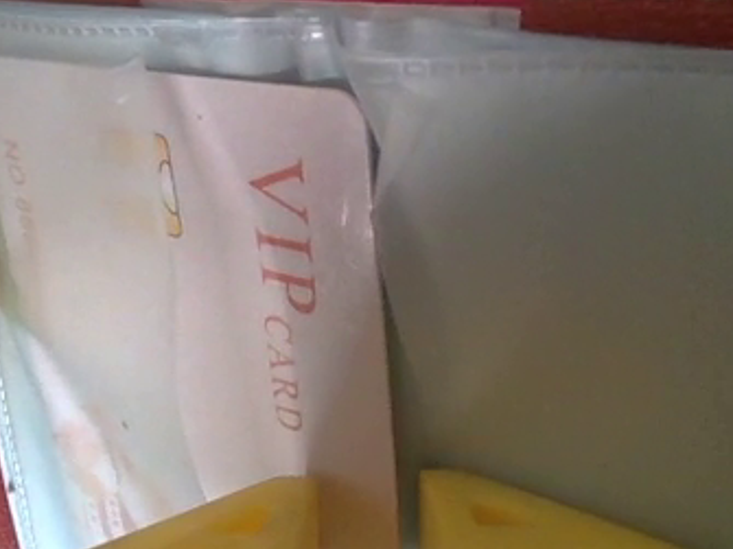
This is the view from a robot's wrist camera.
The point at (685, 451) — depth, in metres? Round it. It's about 0.07 m away.
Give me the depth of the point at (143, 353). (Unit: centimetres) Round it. Looks like 11 cm.
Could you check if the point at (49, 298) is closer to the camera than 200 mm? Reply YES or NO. YES.
